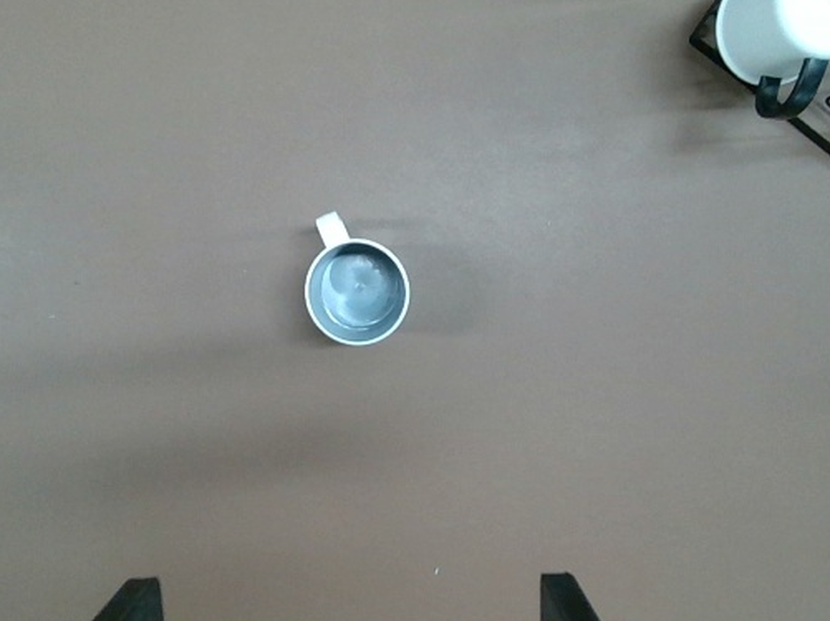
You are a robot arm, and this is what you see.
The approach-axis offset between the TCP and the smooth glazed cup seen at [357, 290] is 428 mm.
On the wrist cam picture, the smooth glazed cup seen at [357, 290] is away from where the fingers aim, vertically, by 66 mm up.
